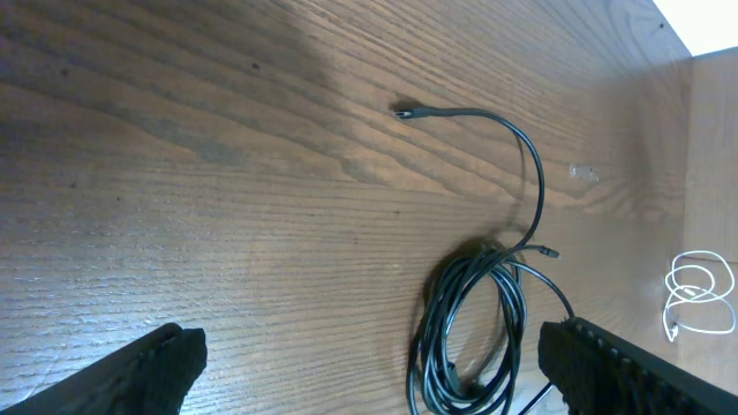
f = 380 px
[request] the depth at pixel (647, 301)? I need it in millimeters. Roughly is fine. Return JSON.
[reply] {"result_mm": 622}
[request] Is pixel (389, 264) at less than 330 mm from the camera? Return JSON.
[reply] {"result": true}
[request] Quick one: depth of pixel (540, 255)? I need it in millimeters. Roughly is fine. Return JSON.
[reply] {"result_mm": 382}
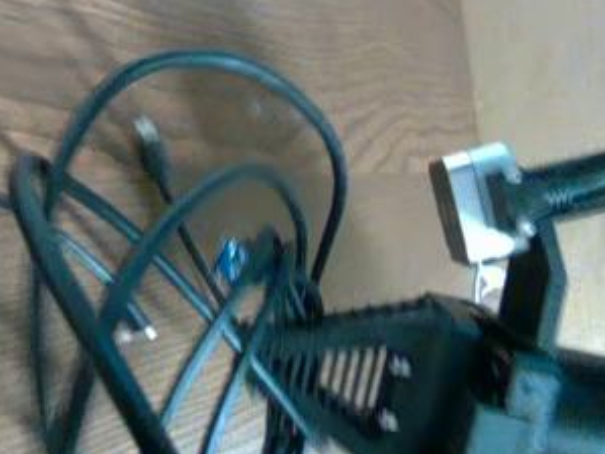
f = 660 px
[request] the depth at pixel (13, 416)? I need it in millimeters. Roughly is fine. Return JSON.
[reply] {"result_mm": 248}
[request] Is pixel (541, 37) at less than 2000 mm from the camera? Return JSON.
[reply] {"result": true}
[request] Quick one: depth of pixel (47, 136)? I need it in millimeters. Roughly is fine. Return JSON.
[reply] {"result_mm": 281}
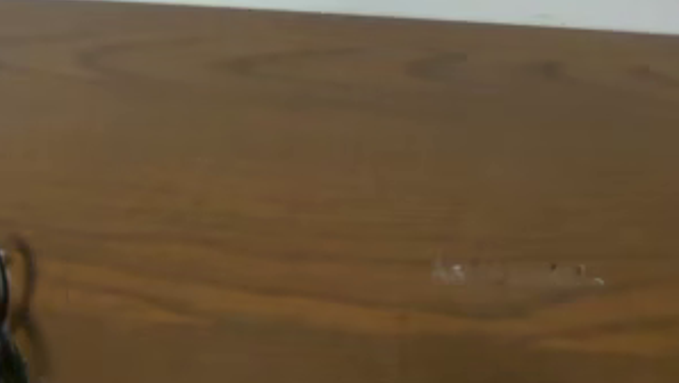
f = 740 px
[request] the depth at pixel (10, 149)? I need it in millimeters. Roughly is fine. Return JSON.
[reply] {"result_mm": 445}
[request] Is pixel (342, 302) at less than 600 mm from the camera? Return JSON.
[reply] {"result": true}
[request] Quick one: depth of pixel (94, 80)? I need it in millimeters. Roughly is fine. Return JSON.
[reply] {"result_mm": 512}
